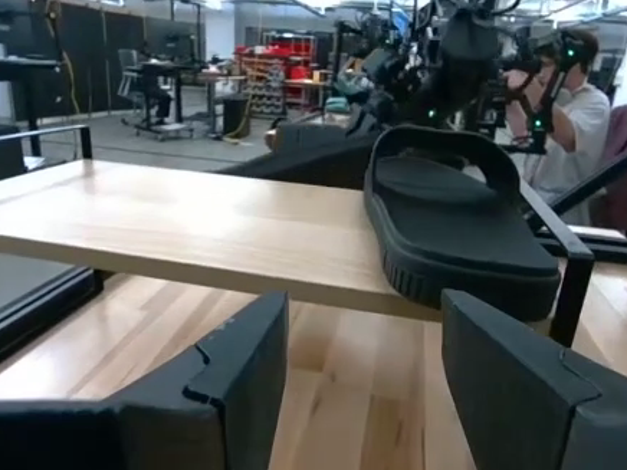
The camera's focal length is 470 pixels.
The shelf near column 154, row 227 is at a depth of 0.308 metres.
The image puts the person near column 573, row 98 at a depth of 1.689 metres.
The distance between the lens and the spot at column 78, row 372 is 0.391 metres.
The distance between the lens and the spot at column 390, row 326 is 0.486 metres.
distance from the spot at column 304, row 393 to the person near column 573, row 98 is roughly 1.753 metres
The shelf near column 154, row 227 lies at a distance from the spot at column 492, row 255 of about 0.209 metres.
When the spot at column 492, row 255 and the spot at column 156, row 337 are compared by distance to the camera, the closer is the spot at column 492, row 255.
